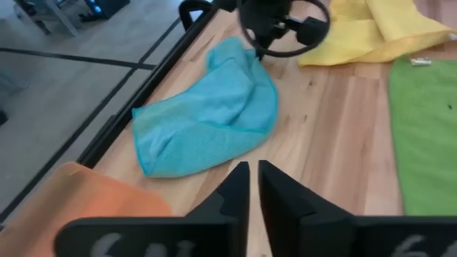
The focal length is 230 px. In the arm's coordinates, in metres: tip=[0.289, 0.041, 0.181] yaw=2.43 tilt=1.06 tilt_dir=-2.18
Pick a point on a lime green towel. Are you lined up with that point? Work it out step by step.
Lime green towel: at (423, 86)
Going straight down, the gripper lands: below the image
Error right in the image ≈ 0.251 m
Error up in the image ≈ 0.219 m
Image right, in the arm's axes = (cos(yaw), sin(yaw)) = (cos(2.43), sin(2.43)) = (-0.757, 0.653)
Image up, in the arm's axes = (-sin(yaw), cos(yaw)) = (-0.653, -0.757)
Move = error right · image right + error up · image up = 0.251 · (-0.757, 0.653) + 0.219 · (-0.653, -0.757) = (-0.333, -0.002) m
Goal = tip + move = (0.289, 0.041) + (-0.333, -0.002) = (-0.044, 0.039) m
Length of the move = √((-0.333)² + (-0.002)²) = 0.333 m
Lined up (within 0.02 m)? 0.333 ≥ 0.02, so no
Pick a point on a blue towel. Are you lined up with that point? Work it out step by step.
Blue towel: at (197, 128)
Going straight down, the gripper lands: below the image
Error right in the image ≈ -0.092 m
Error up in the image ≈ 0.176 m
Image right, in the arm's axes = (cos(yaw), sin(yaw)) = (cos(2.43), sin(2.43)) = (-0.757, 0.653)
Image up, in the arm's axes = (-sin(yaw), cos(yaw)) = (-0.653, -0.757)
Move = error right · image right + error up · image up = -0.092 · (-0.757, 0.653) + 0.176 · (-0.653, -0.757) = (-0.045, -0.193) m
Goal = tip + move = (0.289, 0.041) + (-0.045, -0.193) = (0.244, -0.152) m
Length of the move = √((-0.045)² + (-0.193)²) = 0.198 m
Lined up (within 0.02 m)? 0.198 ≥ 0.02, so no
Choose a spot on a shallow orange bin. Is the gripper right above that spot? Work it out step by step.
Shallow orange bin: at (80, 193)
Going straight down, the gripper lands: below the image
Error right in the image ≈ -0.273 m
Error up in the image ≈ 0.092 m
Image right, in the arm's axes = (cos(yaw), sin(yaw)) = (cos(2.43), sin(2.43)) = (-0.757, 0.653)
Image up, in the arm's axes = (-sin(yaw), cos(yaw)) = (-0.653, -0.757)
Move = error right · image right + error up · image up = -0.273 · (-0.757, 0.653) + 0.092 · (-0.653, -0.757) = (0.147, -0.248) m
Goal = tip + move = (0.289, 0.041) + (0.147, -0.248) = (0.436, -0.207) m
Length of the move = √(0.147² + (-0.248)²) = 0.288 m
Lined up (within 0.02 m)? 0.288 ≥ 0.02, so no
